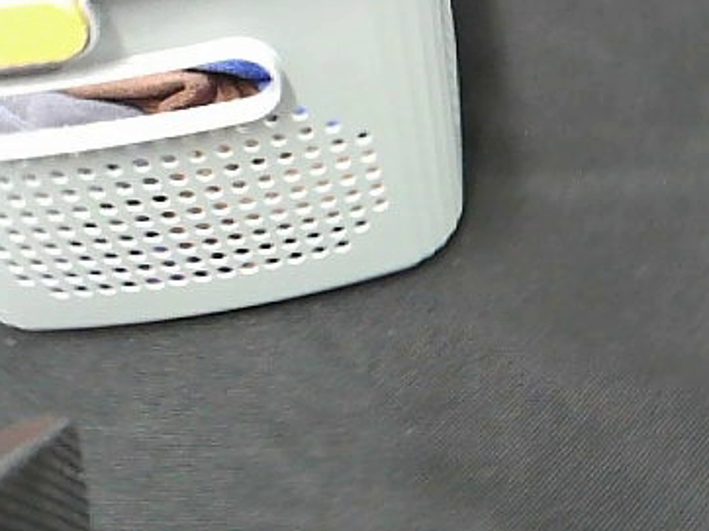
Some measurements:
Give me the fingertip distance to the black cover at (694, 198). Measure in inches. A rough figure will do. 14
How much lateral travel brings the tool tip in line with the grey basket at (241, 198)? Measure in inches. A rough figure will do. left by 3
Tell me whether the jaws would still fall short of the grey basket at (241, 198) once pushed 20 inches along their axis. No
